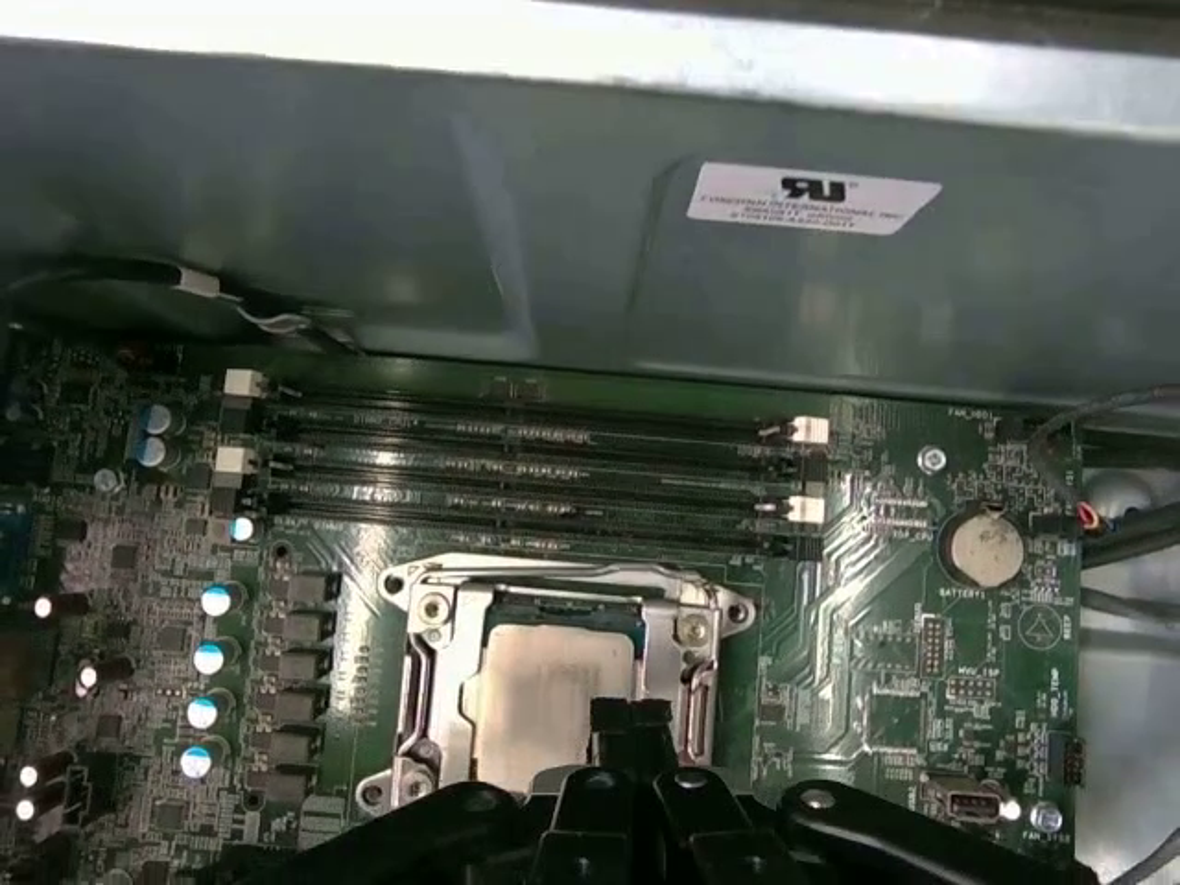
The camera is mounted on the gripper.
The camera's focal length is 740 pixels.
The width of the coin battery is 2 cm.
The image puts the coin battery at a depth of 20 cm.
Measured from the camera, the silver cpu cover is 19 cm away.
